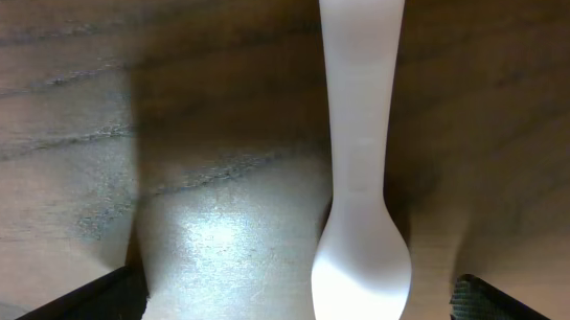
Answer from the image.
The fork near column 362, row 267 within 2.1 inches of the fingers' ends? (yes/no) yes
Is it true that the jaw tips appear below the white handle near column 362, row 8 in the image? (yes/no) yes
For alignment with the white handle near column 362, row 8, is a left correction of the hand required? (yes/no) no
